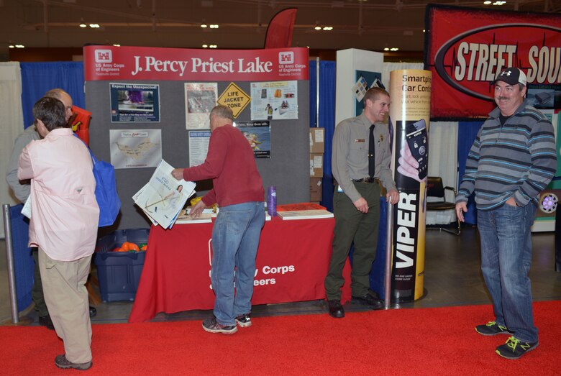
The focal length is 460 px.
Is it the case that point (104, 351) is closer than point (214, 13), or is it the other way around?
point (104, 351)

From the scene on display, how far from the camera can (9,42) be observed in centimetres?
1170

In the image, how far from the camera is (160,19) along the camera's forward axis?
10547 mm

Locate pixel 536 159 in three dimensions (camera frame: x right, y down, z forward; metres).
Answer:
(1.52, -0.17, 2.75)

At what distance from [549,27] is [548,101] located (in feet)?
3.31

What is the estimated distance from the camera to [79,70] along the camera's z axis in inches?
237

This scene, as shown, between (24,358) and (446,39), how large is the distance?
18.7 ft

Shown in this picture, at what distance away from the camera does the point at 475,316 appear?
3672 mm

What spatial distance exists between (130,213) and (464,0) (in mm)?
9657

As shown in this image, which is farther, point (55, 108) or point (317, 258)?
point (317, 258)

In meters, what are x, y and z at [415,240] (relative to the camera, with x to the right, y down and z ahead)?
(1.16, 0.45, 3.97)

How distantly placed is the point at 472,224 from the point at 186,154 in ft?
16.6

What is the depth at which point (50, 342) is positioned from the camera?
3.19 metres

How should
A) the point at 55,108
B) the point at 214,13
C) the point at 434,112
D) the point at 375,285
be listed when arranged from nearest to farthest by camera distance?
the point at 55,108 → the point at 375,285 → the point at 434,112 → the point at 214,13

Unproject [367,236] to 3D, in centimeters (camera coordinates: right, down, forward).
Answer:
(73, 41, 384)

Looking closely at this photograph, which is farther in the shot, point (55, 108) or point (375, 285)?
point (375, 285)

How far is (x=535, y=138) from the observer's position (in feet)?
9.07

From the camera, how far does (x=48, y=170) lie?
8.32 feet

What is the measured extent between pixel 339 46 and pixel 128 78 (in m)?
9.48

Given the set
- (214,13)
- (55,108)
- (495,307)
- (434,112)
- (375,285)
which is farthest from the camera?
(214,13)

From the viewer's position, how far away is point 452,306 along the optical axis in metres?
3.94

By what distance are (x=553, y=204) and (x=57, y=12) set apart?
1130 centimetres

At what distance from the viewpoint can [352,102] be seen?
18.1ft
